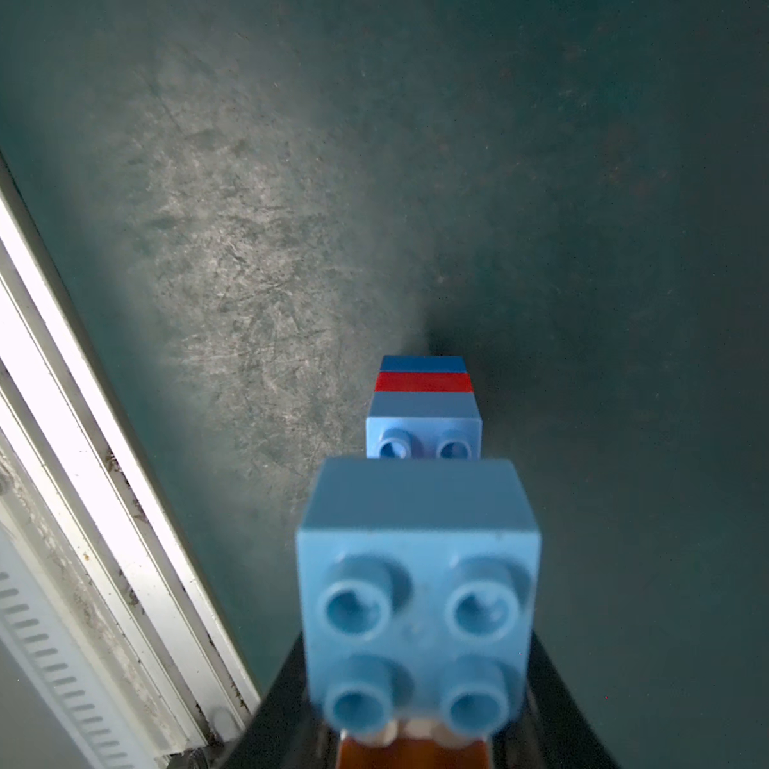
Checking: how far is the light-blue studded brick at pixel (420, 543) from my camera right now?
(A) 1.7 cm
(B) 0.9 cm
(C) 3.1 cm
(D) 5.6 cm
D
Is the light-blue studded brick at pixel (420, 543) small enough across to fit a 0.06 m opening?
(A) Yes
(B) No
A
